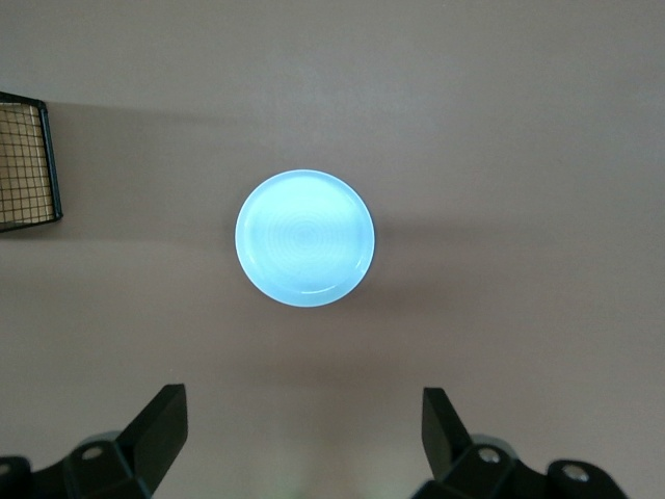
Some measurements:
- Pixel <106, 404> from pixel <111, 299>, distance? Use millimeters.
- 176 millimeters
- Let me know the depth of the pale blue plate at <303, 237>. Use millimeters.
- 551 millimeters
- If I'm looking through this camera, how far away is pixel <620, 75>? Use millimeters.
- 491 millimeters
